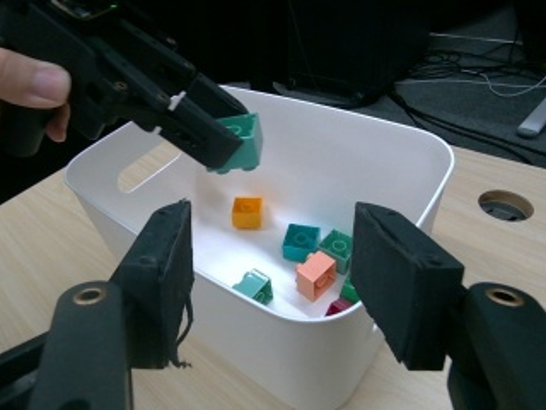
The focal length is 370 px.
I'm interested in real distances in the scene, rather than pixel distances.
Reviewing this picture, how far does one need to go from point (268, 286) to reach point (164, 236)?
0.853ft

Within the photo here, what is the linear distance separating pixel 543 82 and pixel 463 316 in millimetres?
2251

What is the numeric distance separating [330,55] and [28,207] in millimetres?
1633

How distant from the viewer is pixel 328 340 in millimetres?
184

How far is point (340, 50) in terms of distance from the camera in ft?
5.835

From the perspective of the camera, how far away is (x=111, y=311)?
6.0 cm

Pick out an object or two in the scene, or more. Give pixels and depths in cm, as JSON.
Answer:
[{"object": "orange brick", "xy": [246, 210], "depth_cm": 40.7}, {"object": "bin", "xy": [391, 146], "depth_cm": 29.3}, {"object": "salmon brick", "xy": [316, 274], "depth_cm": 32.9}]

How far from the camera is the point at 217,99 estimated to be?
21.9cm

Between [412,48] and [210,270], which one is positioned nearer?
[210,270]

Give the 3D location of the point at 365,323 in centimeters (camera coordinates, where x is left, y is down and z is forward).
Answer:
(-4.8, 6.2, 19.9)

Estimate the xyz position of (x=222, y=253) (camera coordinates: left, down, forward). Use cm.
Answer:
(5.4, 5.2, 39.5)

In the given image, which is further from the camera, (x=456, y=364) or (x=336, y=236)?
(x=336, y=236)

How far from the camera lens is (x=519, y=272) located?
355 millimetres

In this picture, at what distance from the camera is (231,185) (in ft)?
1.445

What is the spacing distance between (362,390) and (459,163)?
1.038 feet

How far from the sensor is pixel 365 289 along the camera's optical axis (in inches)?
3.70

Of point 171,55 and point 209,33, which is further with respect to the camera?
point 209,33

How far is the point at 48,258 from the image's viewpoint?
415 mm
